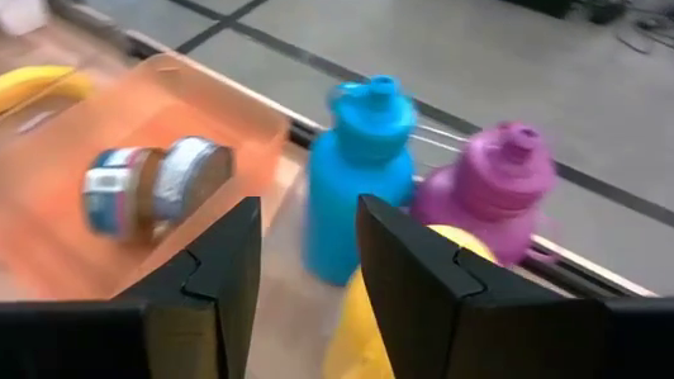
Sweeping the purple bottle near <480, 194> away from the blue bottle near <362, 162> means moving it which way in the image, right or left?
Right.
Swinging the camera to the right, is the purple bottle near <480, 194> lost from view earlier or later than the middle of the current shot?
Later.
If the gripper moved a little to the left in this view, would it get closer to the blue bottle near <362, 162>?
No.
